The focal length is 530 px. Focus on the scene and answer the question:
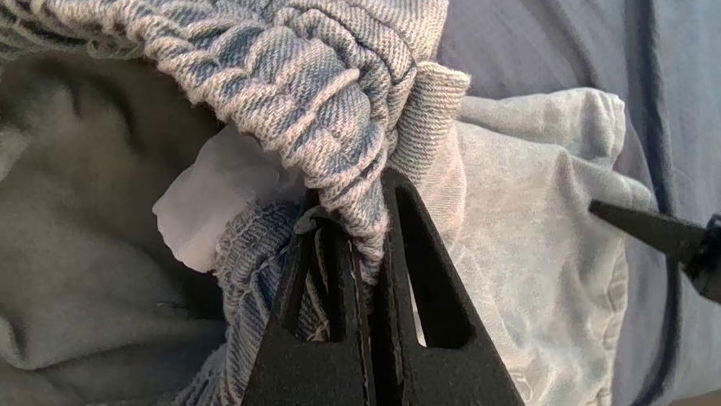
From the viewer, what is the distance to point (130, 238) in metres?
0.222

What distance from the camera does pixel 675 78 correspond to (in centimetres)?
50.8

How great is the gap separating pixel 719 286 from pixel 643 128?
18.8cm

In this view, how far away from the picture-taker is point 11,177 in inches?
7.81

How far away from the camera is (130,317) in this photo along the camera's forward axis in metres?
0.216

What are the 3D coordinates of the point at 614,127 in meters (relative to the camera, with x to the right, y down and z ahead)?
(0.191, -0.057, 0.415)

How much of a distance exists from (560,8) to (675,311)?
294 millimetres

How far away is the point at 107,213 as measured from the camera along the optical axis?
0.217 metres

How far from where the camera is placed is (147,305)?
22.1cm

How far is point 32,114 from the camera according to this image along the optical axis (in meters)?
0.193

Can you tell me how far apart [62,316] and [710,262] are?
36.3 centimetres

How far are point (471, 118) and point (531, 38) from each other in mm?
106

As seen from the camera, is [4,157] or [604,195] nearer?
[4,157]

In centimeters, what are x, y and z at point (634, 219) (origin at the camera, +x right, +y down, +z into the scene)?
(18.2, 1.1, 36.8)

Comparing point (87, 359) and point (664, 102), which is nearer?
point (87, 359)

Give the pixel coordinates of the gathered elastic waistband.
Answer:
(312, 88)

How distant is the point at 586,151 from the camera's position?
1.335 ft
